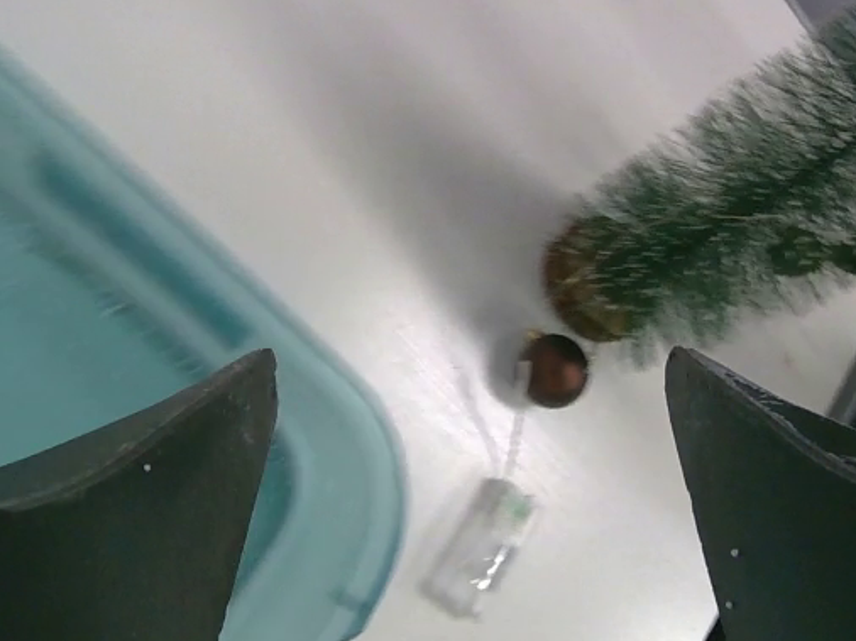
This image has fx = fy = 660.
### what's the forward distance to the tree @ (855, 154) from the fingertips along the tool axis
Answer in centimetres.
The tree @ (855, 154): 15.8 centimetres.

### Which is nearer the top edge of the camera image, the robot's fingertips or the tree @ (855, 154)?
The tree @ (855, 154) is nearer the top of the camera image than the robot's fingertips.

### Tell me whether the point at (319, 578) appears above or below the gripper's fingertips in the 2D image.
The point at (319, 578) appears below the gripper's fingertips in the 2D image.

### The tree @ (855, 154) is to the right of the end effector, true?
Yes.

